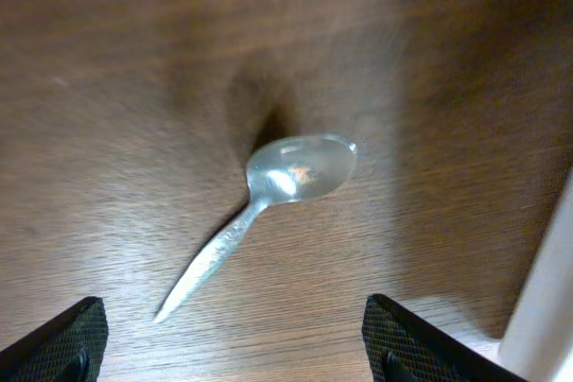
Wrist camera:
What advance is still needed to bring the fingertips level with the shiny metal utensil, in millimetres?
Answer: Approximately 29 mm
alignment move for the shiny metal utensil, in millimetres?
Answer: Right 21 mm, up 32 mm
